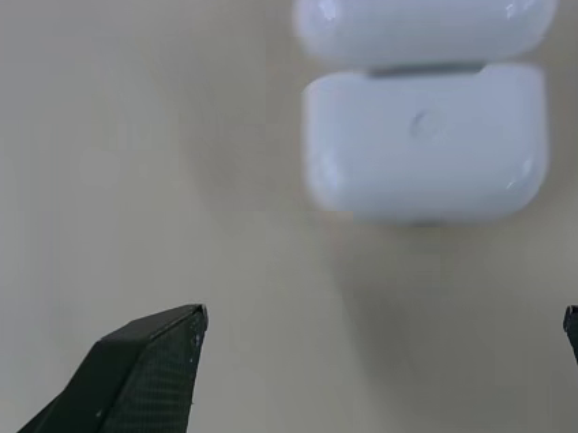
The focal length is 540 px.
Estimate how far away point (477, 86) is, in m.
0.098
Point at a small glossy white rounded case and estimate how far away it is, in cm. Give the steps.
Pixel: (415, 147)
Edge pixels: (306, 152), (547, 139)
Span in pixels = √((547 - 306)² + (152 - 139)²) = 241 px
Physical span ≈ 4.5 cm
Depth = focal length · physical span / span in pixels = 540 · 4.5 / 241 = 10.1 cm
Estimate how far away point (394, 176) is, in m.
0.099
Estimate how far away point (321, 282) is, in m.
0.132
